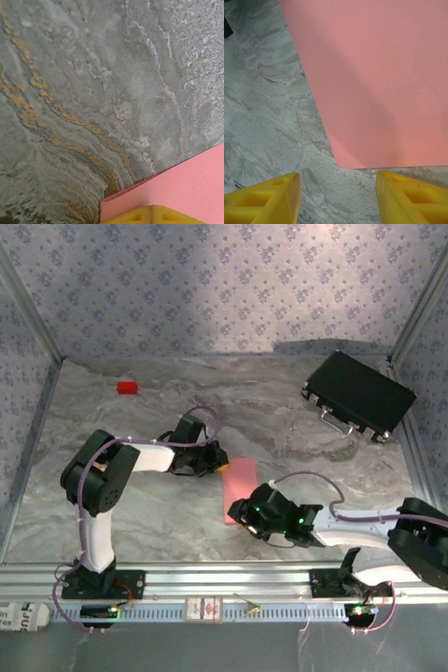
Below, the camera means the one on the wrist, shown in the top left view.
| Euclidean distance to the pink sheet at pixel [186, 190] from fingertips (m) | 0.029 |
